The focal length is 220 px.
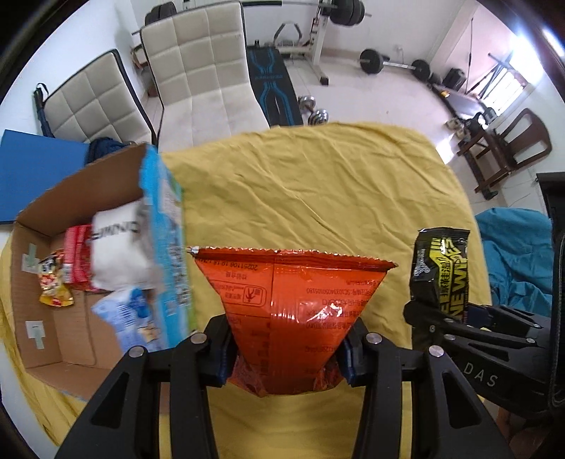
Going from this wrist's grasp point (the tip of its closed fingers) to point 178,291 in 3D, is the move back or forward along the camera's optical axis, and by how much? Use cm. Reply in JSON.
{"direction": "forward", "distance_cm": 8.5}

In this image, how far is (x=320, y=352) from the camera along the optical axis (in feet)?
0.232

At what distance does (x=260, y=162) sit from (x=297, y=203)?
7.9cm

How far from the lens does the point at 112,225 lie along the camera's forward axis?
193mm

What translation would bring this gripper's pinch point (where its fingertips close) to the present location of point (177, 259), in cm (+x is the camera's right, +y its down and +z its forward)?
(-12.4, -1.2, 9.9)

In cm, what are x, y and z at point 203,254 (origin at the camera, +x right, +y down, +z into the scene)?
(-3.3, 0.6, 8.3)

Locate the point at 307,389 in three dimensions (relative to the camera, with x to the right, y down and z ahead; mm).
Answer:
(9, 61, 73)

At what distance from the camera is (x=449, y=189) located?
314 millimetres

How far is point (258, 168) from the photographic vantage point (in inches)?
11.34

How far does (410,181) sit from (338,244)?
178 millimetres

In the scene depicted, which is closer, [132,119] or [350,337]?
[350,337]

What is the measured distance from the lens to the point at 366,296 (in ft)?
0.246

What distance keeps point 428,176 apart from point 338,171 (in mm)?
181

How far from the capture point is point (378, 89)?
4.650 ft

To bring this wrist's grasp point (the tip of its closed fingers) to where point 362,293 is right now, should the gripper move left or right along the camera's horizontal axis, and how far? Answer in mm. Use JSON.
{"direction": "right", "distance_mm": 29}

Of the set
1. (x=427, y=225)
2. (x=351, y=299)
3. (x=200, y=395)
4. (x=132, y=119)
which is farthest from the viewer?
(x=132, y=119)

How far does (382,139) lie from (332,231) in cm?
21.0

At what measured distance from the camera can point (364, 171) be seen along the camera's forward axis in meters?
0.307

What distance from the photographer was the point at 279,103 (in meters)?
1.075

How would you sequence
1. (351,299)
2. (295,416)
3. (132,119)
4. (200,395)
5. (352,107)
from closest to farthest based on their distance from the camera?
1. (200,395)
2. (351,299)
3. (295,416)
4. (132,119)
5. (352,107)

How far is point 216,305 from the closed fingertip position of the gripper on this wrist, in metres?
0.147

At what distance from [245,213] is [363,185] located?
17.7 centimetres

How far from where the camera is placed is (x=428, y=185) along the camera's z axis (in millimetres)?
310

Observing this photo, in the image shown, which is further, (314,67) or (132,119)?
(314,67)

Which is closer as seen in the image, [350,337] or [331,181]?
[350,337]

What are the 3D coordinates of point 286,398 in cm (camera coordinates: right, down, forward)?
(0.2, 20.0, 22.2)

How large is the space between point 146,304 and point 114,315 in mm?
42
